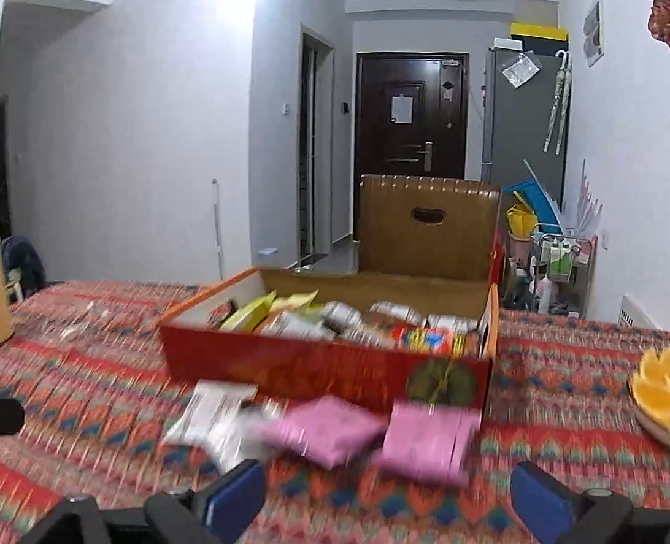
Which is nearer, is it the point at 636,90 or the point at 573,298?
the point at 636,90

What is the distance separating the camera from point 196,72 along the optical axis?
2.753 metres

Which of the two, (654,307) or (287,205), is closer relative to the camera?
(654,307)

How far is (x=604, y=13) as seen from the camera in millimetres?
1566

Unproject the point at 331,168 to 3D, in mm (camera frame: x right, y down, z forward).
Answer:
(-47, -997, 4336)

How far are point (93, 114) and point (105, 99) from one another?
0.556ft

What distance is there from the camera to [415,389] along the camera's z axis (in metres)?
0.355

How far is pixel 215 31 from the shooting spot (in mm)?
2651

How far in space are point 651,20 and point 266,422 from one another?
60.6 cm

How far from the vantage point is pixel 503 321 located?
593 millimetres

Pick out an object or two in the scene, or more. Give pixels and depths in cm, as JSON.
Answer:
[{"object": "red cardboard box", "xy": [327, 368], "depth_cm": 37.5}]

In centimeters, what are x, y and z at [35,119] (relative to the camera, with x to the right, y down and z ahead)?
(-269.6, -150.1, 329.8)

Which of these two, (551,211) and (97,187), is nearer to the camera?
(551,211)

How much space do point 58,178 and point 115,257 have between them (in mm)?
961

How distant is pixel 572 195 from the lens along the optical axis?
233.8cm

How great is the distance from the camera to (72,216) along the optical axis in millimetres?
3356

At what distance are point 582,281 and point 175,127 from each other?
2628mm

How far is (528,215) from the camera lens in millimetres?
2418
